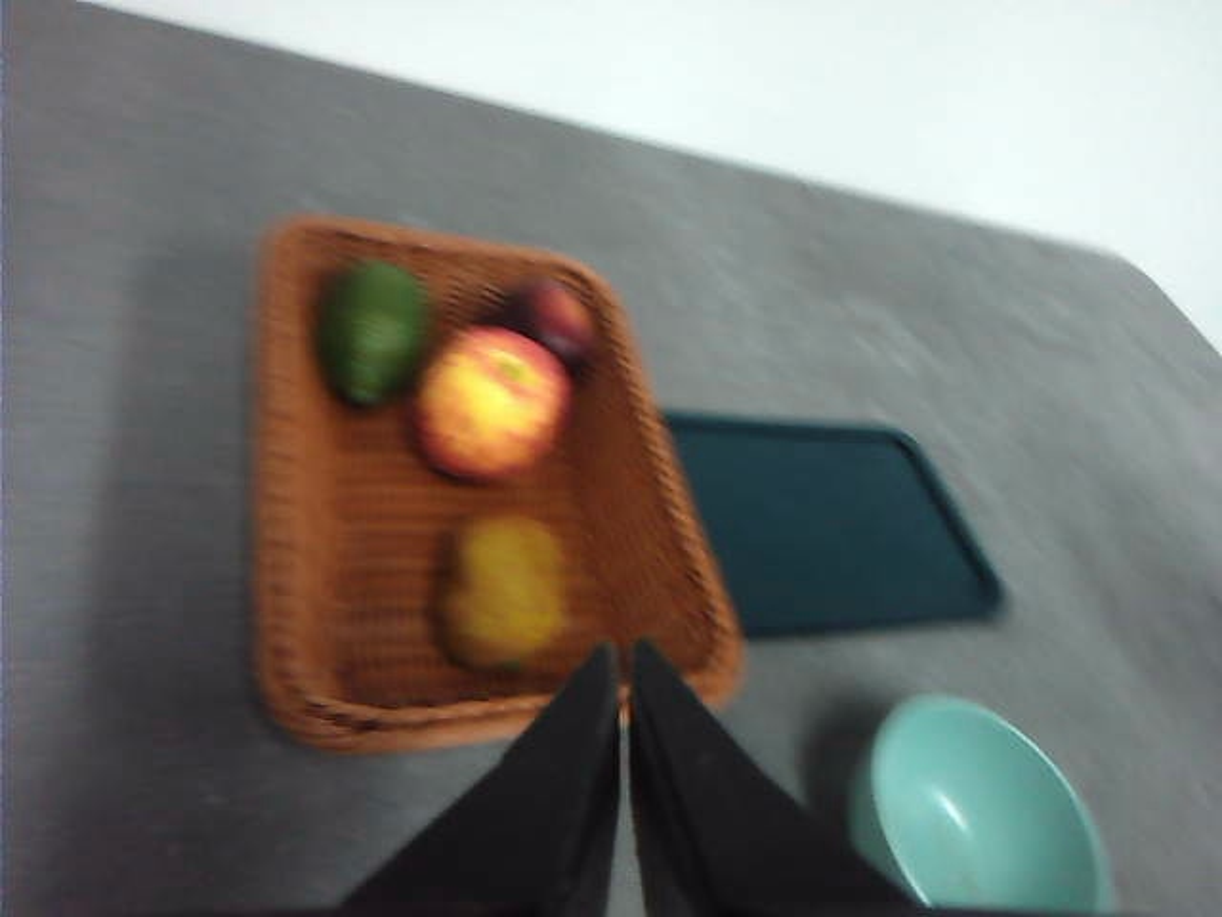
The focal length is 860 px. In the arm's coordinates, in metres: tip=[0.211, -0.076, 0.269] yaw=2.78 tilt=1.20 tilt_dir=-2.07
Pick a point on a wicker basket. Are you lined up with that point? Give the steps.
Wicker basket: pixel (304, 575)
Where the gripper would land, going straight down: below the image
Offset right in the image: about -0.063 m
Offset up in the image: about 0.144 m
Image right, in the arm's axes = (cos(yaw), sin(yaw)) = (cos(2.78), sin(2.78)) = (-0.935, 0.354)
Image up, in the arm's axes = (-sin(yaw), cos(yaw)) = (-0.354, -0.935)
Move = offset right * image right + offset up * image up = -0.063 * (-0.935, 0.354) + 0.144 * (-0.354, -0.935) = (0.008, -0.157) m
New position = tip + move = (0.211, -0.076) + (0.008, -0.157) = (0.219, -0.233) m
Distance to move = sqrt(0.008^2 + (-0.157)^2) = 0.157 m
Lined up (within 0.02 m)? 0.157 >= 0.02, so no
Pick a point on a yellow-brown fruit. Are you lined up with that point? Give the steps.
Yellow-brown fruit: pixel (506, 587)
Where the gripper would land, going straight down: below the image
Offset right in the image: about 0.014 m
Offset up in the image: about 0.157 m
Image right, in the arm's axes = (cos(yaw), sin(yaw)) = (cos(2.78), sin(2.78)) = (-0.935, 0.354)
Image up, in the arm's axes = (-sin(yaw), cos(yaw)) = (-0.354, -0.935)
Move = offset right * image right + offset up * image up = 0.014 * (-0.935, 0.354) + 0.157 * (-0.354, -0.935) = (-0.069, -0.142) m
New position = tip + move = (0.211, -0.076) + (-0.069, -0.142) = (0.142, -0.218) m
Distance to move = sqrt((-0.069)^2 + (-0.142)^2) = 0.158 m
Lined up (within 0.02 m)? 0.158 >= 0.02, so no
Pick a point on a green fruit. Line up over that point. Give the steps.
Green fruit: pixel (373, 329)
Where the gripper would land, going straight down: below the image
Offset right in the image: about -0.069 m
Offset up in the image: about 0.282 m
Image right, in the arm's axes = (cos(yaw), sin(yaw)) = (cos(2.78), sin(2.78)) = (-0.935, 0.354)
Image up, in the arm's axes = (-sin(yaw), cos(yaw)) = (-0.354, -0.935)
Move = offset right * image right + offset up * image up = -0.069 * (-0.935, 0.354) + 0.282 * (-0.354, -0.935) = (-0.035, -0.288) m
New position = tip + move = (0.211, -0.076) + (-0.035, -0.288) = (0.176, -0.364) m
Distance to move = sqrt((-0.035)^2 + (-0.288)^2) = 0.290 m
Lined up already (within 0.02 m)? 0.290 >= 0.02, so no
